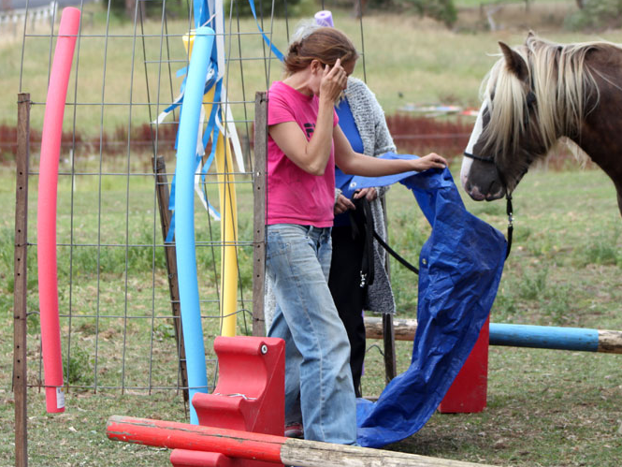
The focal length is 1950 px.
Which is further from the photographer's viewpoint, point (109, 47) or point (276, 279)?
point (109, 47)

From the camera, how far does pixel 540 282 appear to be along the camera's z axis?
16378 mm

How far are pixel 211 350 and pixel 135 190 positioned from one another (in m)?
16.6

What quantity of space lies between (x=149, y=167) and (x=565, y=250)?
14818mm

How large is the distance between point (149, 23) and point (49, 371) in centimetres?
6553

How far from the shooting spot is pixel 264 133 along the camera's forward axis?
7.98 meters

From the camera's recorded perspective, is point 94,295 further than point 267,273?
Yes

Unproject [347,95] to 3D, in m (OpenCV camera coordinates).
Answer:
(0.19, -0.73, 10.32)

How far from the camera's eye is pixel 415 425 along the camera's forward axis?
9.41 m

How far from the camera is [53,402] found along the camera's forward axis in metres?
8.56

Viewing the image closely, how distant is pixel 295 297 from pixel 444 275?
1.29 m

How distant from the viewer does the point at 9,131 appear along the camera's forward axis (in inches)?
1463

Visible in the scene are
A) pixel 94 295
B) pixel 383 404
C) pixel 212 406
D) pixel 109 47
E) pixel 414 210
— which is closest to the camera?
pixel 212 406

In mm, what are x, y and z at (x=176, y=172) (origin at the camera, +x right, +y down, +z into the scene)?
(-580, -262, 8393)

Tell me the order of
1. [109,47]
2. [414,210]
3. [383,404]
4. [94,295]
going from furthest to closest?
1. [109,47]
2. [414,210]
3. [94,295]
4. [383,404]

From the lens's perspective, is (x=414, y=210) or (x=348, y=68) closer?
(x=348, y=68)

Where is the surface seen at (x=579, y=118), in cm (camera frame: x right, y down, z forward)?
(130, -56, 937)

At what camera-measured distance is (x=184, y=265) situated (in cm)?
836

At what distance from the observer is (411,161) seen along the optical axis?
30.2 ft

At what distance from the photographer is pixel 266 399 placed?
26.2ft

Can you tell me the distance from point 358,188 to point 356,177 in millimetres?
58

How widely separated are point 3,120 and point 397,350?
2844 centimetres

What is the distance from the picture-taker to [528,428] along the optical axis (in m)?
10.3
